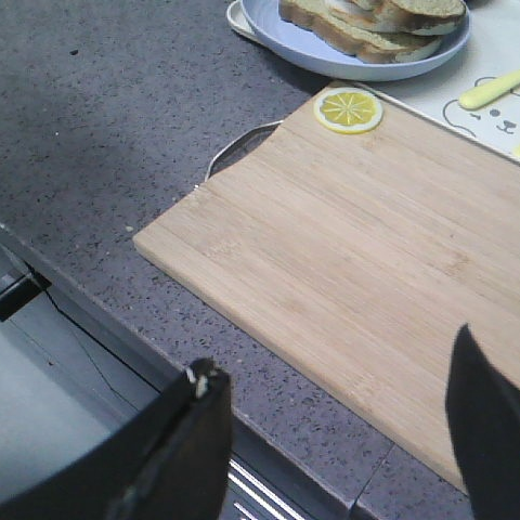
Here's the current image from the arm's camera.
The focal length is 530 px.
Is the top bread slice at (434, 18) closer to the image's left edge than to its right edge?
no
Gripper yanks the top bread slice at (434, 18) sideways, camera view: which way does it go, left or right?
left
